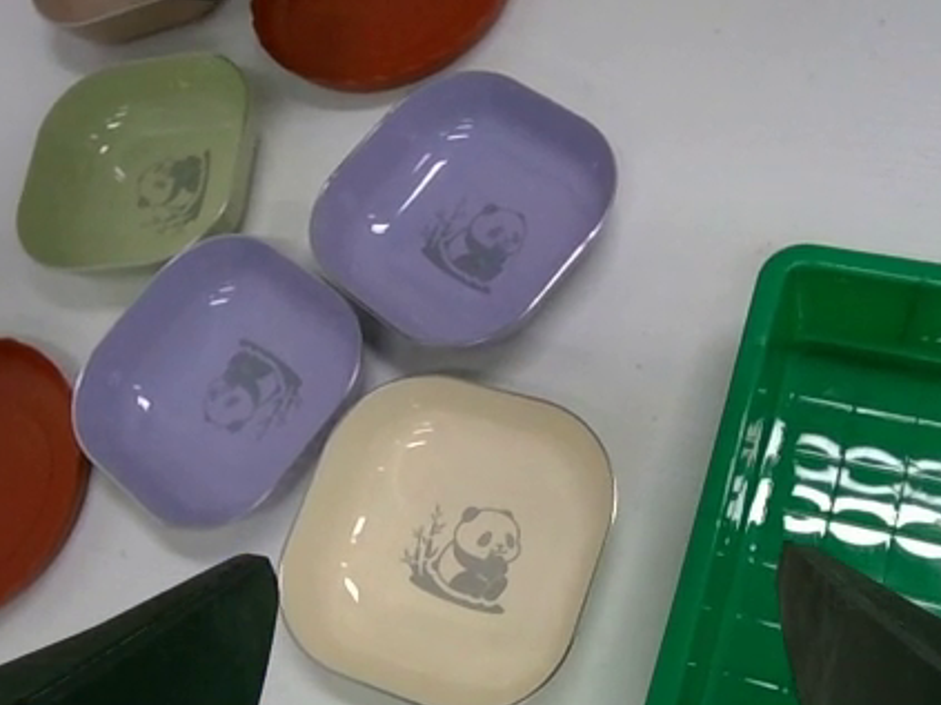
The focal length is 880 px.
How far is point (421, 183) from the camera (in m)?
0.486
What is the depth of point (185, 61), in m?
0.523
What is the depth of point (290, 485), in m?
0.447
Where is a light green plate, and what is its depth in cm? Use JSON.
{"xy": [143, 154], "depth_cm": 54.4}
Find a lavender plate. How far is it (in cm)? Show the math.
Location: (474, 194)
Opposite edges: (375, 313), (550, 103)
Apparent size = √((550 − 375)² + (313 − 103)²) = 273 px
True size ≈ 14.2 cm
Depth = focal length × true size / apparent size = 880 × 14.2 / 273 = 45.8 cm
